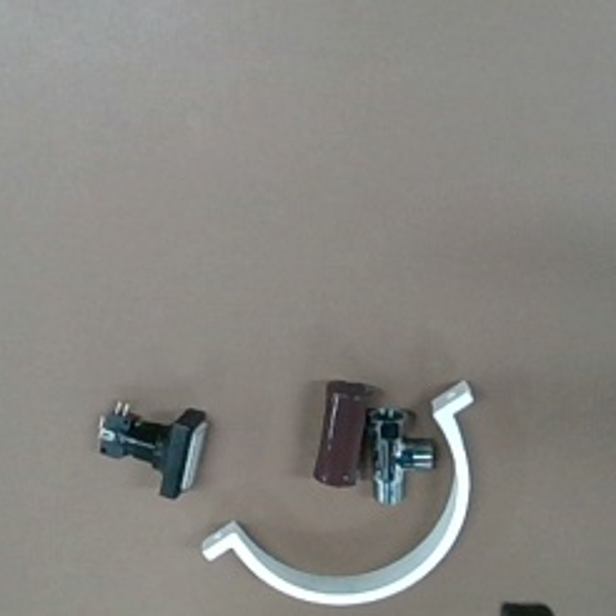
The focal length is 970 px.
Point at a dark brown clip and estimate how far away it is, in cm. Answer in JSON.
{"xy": [339, 434], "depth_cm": 59.2}
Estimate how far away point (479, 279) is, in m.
0.595
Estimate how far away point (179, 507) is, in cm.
63.0
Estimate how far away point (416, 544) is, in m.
0.629
